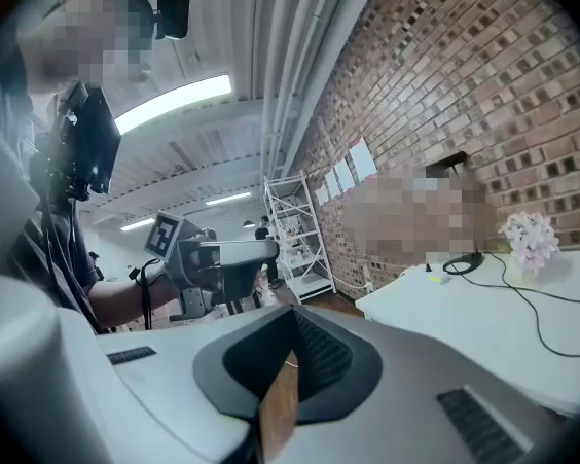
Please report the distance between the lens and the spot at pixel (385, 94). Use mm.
About 644 millimetres.
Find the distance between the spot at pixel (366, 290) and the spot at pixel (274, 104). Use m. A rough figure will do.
The distance is about 2.33 metres.
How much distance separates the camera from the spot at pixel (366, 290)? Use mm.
Depth: 1437 millimetres.
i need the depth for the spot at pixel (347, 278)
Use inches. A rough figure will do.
I'd say 71 inches.
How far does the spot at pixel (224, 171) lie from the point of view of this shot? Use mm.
The depth is 3044 millimetres.
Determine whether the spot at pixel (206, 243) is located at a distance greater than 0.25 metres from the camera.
No.
